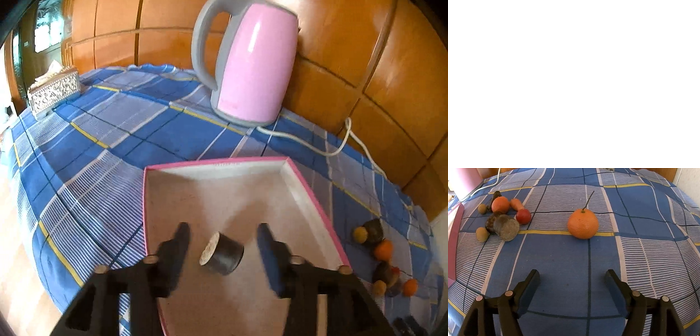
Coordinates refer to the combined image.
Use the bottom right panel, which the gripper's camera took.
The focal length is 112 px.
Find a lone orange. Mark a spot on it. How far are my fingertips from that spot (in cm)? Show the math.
Where the fingertips would meet: pixel (573, 271), depth ≈ 12.9 cm
Lone orange: pixel (583, 224), depth ≈ 13.0 cm
Ahead = object depth - fingertip depth = 13.0 - 12.9 = 0.1 cm
Right of the fingertips ≈ 1.2 cm
Down from the fingertips ≈ -5.6 cm
Total distance = sqrt(ahead^2 + right^2 + down^2) = sqrt(0.1^2 + 1.2^2 + (-5.6)^2) = 5.7 cm
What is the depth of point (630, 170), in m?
0.338
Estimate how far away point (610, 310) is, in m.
0.091
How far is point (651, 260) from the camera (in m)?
0.123
